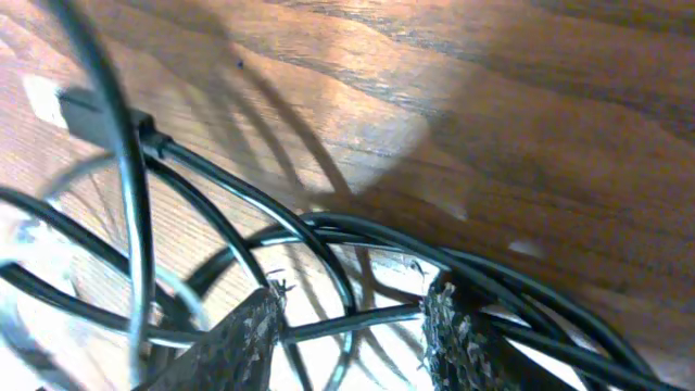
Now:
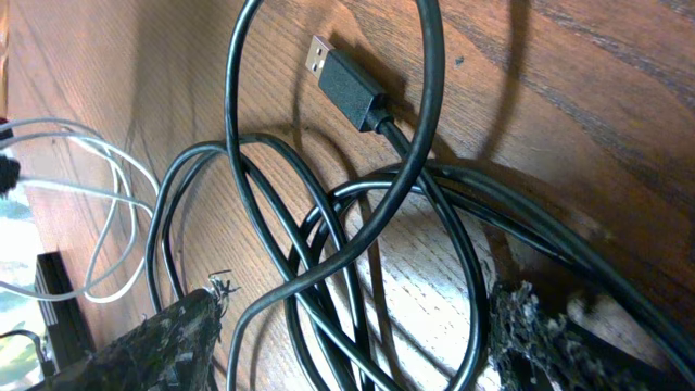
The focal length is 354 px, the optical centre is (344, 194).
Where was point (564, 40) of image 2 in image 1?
[291, 17]
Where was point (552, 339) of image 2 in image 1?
on the gripper
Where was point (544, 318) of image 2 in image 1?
on the gripper
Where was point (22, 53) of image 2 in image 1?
out of view
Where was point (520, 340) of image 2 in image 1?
on the gripper
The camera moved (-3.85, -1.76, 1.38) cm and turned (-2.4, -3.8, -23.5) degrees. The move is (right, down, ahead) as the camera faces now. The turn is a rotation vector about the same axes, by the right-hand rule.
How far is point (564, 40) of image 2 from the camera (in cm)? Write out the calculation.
In image 1: (291, 17)
Lens distortion: small
With the camera's turn undone = (291, 17) rotated by (2.4, 3.8, 23.5) degrees = (393, -3)
Disparity in x = 393 - 564 = -171 px
Pixels from centre = 393 - 344 = 49 px
Depth = (focal length * move right - pixels from centre * move ahead) / disparity = (354 * (-3.85) - 49 * 1.38) / (-171) = (-1362.9 - 67.62) / (-171) = -1430.52 / (-171) = 8.4 cm
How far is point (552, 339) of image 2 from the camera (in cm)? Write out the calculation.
In image 1: it moves with the camera, so can't triangulate
Depth ~ 6.5 cm
